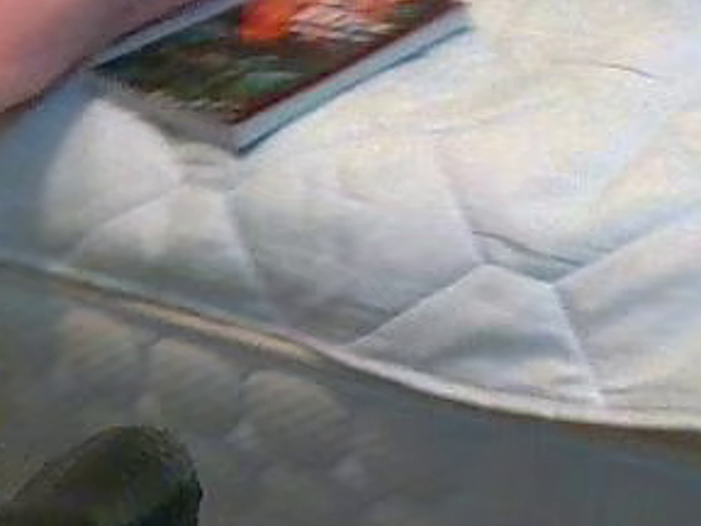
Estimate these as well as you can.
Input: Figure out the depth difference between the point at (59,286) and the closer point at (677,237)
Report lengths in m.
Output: 0.159 meters.
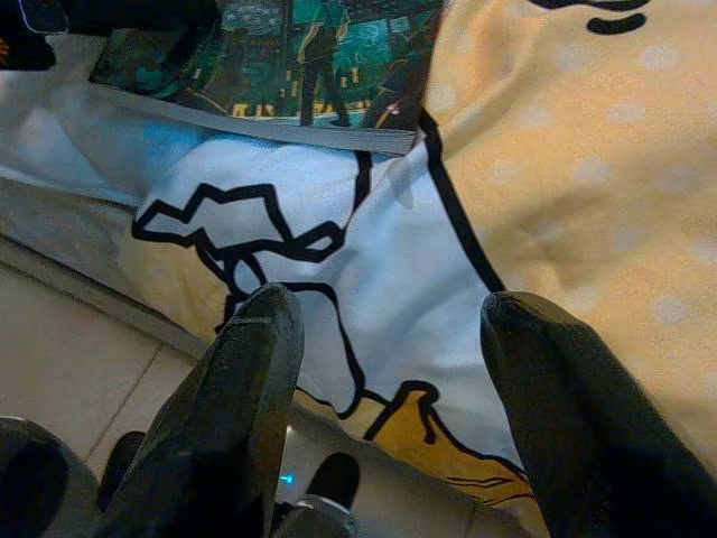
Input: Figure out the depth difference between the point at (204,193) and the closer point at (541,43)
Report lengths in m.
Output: 0.033 meters.
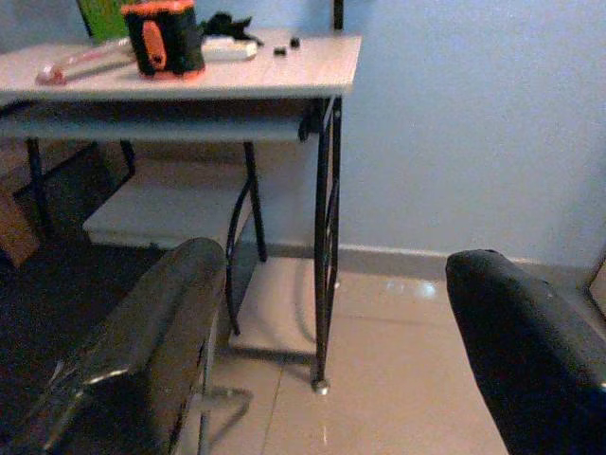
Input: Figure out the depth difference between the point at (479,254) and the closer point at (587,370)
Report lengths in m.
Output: 0.037 meters.
